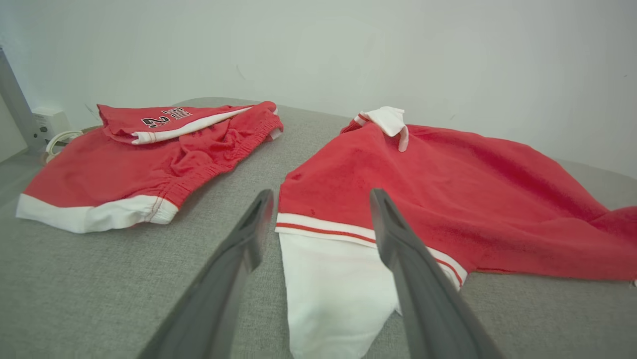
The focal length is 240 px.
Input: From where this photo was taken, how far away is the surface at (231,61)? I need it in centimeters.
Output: About 58.1 centimeters.
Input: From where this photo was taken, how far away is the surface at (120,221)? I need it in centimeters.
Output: About 16.2 centimeters.
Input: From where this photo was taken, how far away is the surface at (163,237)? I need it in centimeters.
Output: About 18.4 centimeters.
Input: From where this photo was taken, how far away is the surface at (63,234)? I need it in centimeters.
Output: About 17.5 centimeters.
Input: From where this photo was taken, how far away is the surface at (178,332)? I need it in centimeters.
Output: About 5.3 centimeters.
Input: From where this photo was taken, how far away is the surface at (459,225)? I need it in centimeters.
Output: About 19.5 centimeters.
